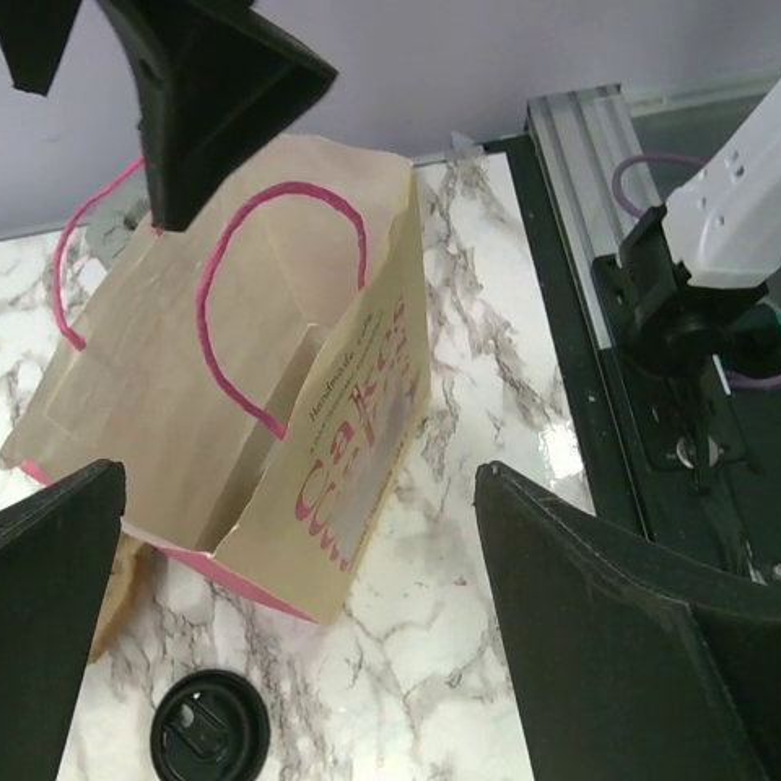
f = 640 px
Distance between end-effector fingertips and the black lid at (210, 731)?
38.3 cm
What lateral offset do the fingertips have to make up to be aligned with the tan paper bag at (235, 324)?
Left by 5.5 cm
What is the depth value of the tan paper bag at (235, 324)?
43.9 cm
